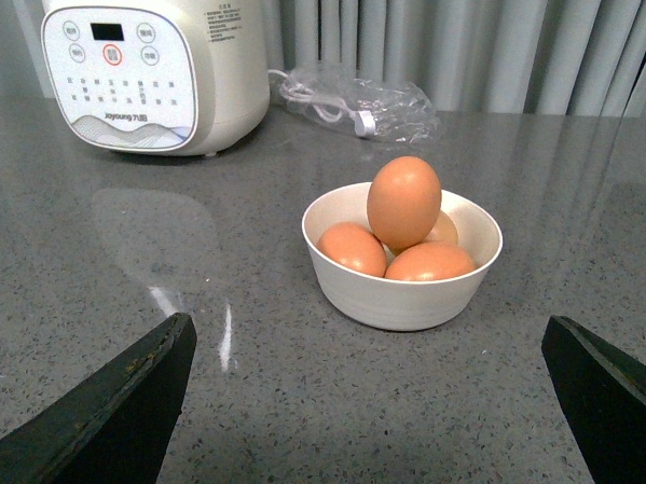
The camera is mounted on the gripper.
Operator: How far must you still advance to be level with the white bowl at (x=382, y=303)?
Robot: 4.0 in
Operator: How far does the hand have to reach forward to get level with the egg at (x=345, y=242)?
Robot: 5.6 in
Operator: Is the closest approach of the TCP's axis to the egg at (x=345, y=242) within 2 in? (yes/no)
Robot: no
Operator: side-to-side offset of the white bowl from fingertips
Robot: right 0.8 in
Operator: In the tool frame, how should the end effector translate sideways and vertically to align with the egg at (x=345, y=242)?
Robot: right 0.1 in / down 2.5 in
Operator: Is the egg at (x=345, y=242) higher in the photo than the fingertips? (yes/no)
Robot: yes
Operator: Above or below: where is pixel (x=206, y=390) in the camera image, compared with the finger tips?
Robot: below
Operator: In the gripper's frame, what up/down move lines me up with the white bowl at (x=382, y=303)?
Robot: down 3.1 in
